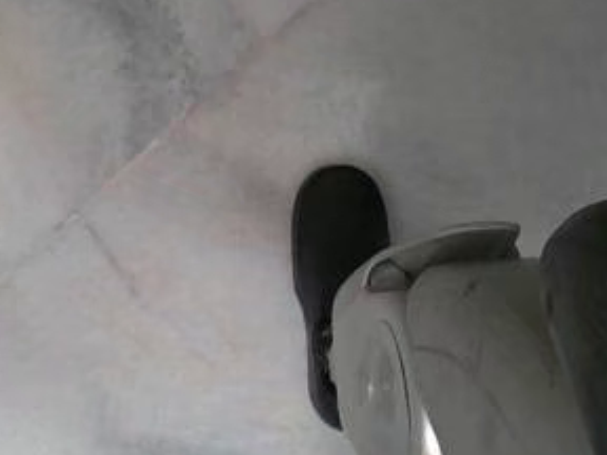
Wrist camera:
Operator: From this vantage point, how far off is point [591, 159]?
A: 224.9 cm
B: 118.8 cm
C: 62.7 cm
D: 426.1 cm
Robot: C
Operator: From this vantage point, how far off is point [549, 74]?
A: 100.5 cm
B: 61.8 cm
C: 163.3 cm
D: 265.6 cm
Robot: B
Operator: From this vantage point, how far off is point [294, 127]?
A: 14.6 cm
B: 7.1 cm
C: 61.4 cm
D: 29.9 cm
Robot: C
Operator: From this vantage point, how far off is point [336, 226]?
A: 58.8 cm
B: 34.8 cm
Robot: A
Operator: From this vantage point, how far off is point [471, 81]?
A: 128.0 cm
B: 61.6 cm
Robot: B
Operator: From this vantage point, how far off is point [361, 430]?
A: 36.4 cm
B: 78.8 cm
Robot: A
